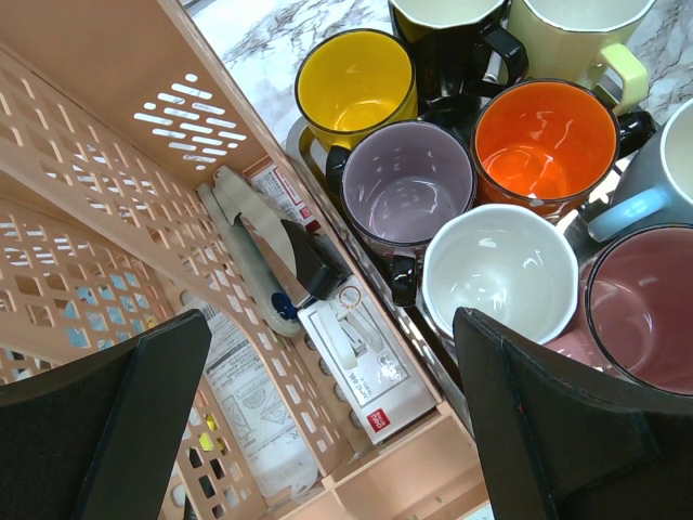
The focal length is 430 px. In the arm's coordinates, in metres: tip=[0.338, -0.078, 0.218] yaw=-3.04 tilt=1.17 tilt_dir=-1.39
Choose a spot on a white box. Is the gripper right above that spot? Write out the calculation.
White box: at (386, 390)
Spot straight below the gripper: (384, 353)
Error right in the picture ≈ 0.001 m
Error up in the picture ≈ -0.024 m
Picture right, in the arm's axes = (cos(yaw), sin(yaw)) = (cos(-3.04), sin(-3.04)) = (-0.995, -0.101)
Picture up, in the arm's axes = (-sin(yaw), cos(yaw)) = (0.101, -0.995)
Move = error right · picture right + error up · picture up = 0.001 · (-0.995, -0.101) + (-0.024) · (0.101, -0.995) = (-0.003, 0.024) m
Target = tip + move = (0.338, -0.078) + (-0.003, 0.024) = (0.335, -0.054) m
Distance to move = √((-0.003)² + 0.024²) = 0.024 m
Lined up (within 0.02 m)? 0.024 ≥ 0.02, so no
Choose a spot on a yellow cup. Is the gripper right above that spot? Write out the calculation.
Yellow cup: at (354, 80)
Spot straight below the gripper: (384, 353)
Error right in the picture ≈ -0.015 m
Error up in the picture ≈ 0.225 m
Picture right, in the arm's axes = (cos(yaw), sin(yaw)) = (cos(-3.04), sin(-3.04)) = (-0.995, -0.101)
Picture up, in the arm's axes = (-sin(yaw), cos(yaw)) = (0.101, -0.995)
Move = error right · picture right + error up · picture up = -0.015 · (-0.995, -0.101) + 0.225 · (0.101, -0.995) = (0.038, -0.222) m
Target = tip + move = (0.338, -0.078) + (0.038, -0.222) = (0.376, -0.300) m
Distance to move = √(0.038² + (-0.222)²) = 0.225 m
Lined up (within 0.02 m)? 0.225 ≥ 0.02, so no
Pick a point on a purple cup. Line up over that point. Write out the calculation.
Purple cup: at (409, 178)
Spot straight below the gripper: (384, 353)
Error right in the picture ≈ 0.025 m
Error up in the picture ≈ 0.142 m
Picture right, in the arm's axes = (cos(yaw), sin(yaw)) = (cos(-3.04), sin(-3.04)) = (-0.995, -0.101)
Picture up, in the arm's axes = (-sin(yaw), cos(yaw)) = (0.101, -0.995)
Move = error right · picture right + error up · picture up = 0.025 · (-0.995, -0.101) + 0.142 · (0.101, -0.995) = (-0.011, -0.144) m
Target = tip + move = (0.338, -0.078) + (-0.011, -0.144) = (0.327, -0.222) m
Distance to move = √((-0.011)² + (-0.144)²) = 0.144 m
Already lined up (within 0.02 m)? 0.144 ≥ 0.02, so no
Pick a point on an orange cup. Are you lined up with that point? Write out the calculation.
Orange cup: at (545, 138)
Spot straight below the gripper: (384, 353)
Error right in the picture ≈ 0.129 m
Error up in the picture ≈ 0.157 m
Picture right, in the arm's axes = (cos(yaw), sin(yaw)) = (cos(-3.04), sin(-3.04)) = (-0.995, -0.101)
Picture up, in the arm's axes = (-sin(yaw), cos(yaw)) = (0.101, -0.995)
Move = error right · picture right + error up · picture up = 0.129 · (-0.995, -0.101) + 0.157 · (0.101, -0.995) = (-0.112, -0.169) m
Target = tip + move = (0.338, -0.078) + (-0.112, -0.169) = (0.226, -0.247) m
Distance to move = √((-0.112)² + (-0.169)²) = 0.203 m
Lined up (within 0.02 m)? 0.203 ≥ 0.02, so no
